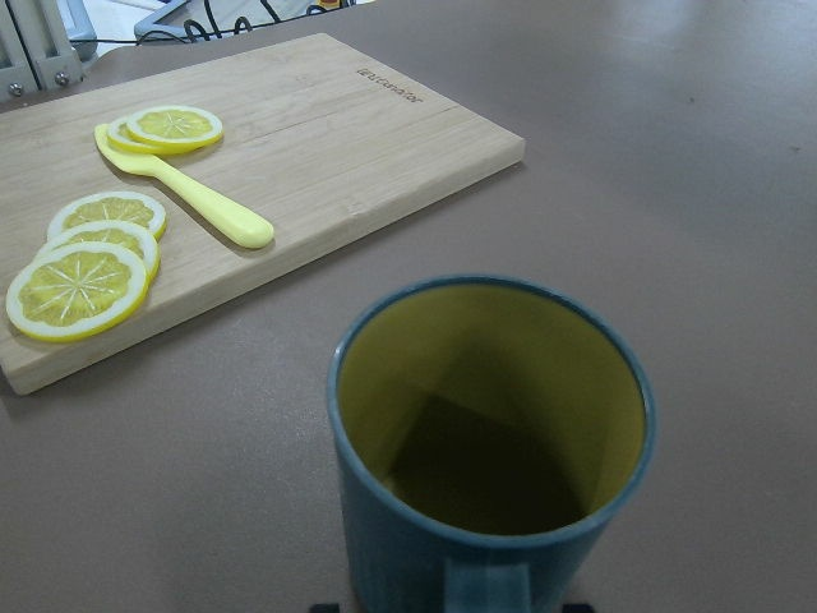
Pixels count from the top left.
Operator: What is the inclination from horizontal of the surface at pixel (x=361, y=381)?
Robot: 88°
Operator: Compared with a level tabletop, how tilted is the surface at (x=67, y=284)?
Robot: 8°
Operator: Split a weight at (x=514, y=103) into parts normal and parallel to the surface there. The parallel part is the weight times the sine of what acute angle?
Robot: 0°
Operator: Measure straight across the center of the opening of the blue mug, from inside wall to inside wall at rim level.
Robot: 8 centimetres
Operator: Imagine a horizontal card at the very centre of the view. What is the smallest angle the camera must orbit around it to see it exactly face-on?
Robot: 46°
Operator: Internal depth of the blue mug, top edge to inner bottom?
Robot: 9 centimetres
